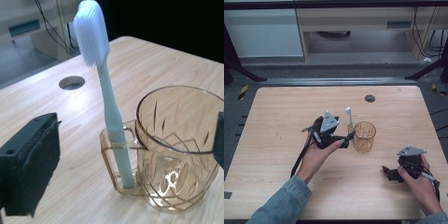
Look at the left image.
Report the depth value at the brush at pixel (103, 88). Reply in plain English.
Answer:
Around 12.5 centimeters.
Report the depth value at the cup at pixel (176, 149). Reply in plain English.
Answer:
Around 13.3 centimeters.
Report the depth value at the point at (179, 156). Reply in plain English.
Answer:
Around 13.5 centimeters.
